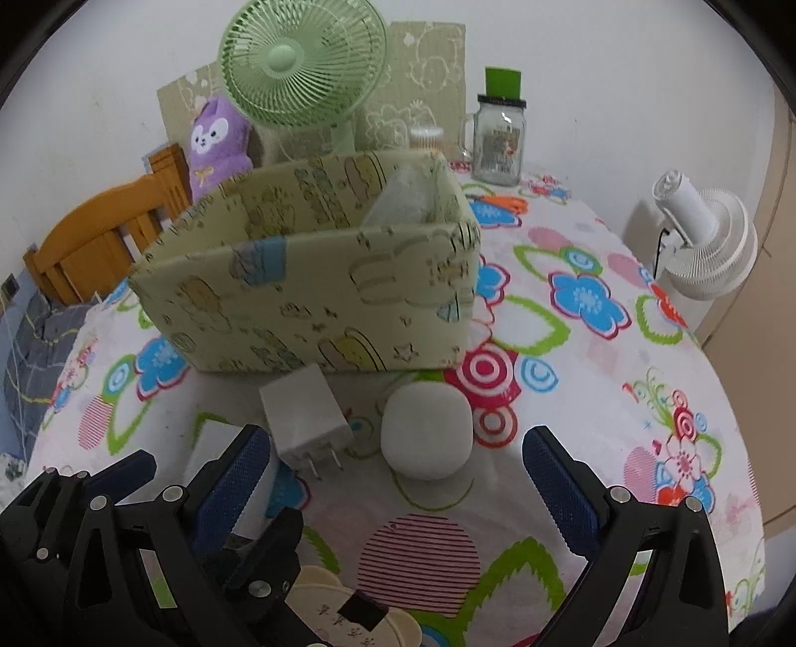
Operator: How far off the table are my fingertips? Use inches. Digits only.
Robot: 1.5
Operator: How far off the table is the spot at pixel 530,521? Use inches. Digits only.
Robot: 0.0
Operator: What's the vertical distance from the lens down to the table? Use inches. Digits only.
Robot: 6.3
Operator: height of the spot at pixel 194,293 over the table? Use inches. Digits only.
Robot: 3.2
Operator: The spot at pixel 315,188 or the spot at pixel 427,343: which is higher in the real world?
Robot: spot at pixel 315,188
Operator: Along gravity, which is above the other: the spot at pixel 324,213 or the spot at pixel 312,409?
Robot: spot at pixel 324,213
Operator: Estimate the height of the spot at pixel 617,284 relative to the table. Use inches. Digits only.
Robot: 0.0
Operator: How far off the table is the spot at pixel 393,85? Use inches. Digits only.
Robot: 6.0
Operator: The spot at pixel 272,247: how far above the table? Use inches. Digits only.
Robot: 3.9
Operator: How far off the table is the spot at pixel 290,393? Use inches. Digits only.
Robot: 0.9
